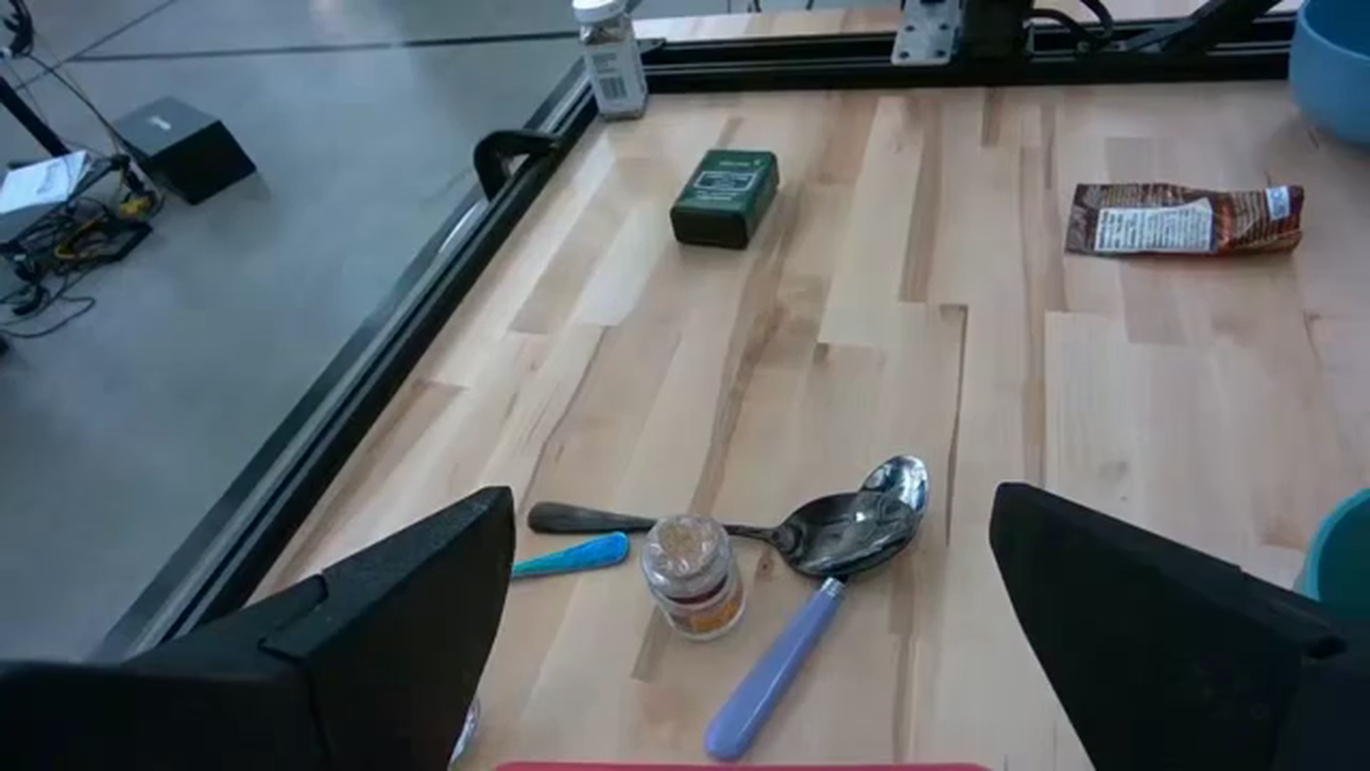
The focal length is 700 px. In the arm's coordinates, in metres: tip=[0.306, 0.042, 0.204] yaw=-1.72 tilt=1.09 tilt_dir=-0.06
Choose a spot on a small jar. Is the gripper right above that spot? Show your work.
Small jar: at (694, 577)
Going straight down, the gripper lands: below the picture
Gap right in the picture ≈ -0.039 m
Gap up in the picture ≈ 0.077 m
Picture right, in the arm's axes = (cos(yaw), sin(yaw)) = (cos(-1.72), sin(-1.72)) = (-0.149, -0.989)
Picture up, in the arm's axes = (-sin(yaw), cos(yaw)) = (0.989, -0.149)
Move = gap right × picture right + gap up × picture up = -0.039 × (-0.149, -0.989) + 0.077 × (0.989, -0.149) = (0.082, 0.027) m
New position = tip + move = (0.306, 0.042) + (0.082, 0.027) = (0.388, 0.069) m
Length of the move = √(0.082² + 0.027²) = 0.086 m
Lined up (within 0.02 m)? 0.086 ≥ 0.02, so no
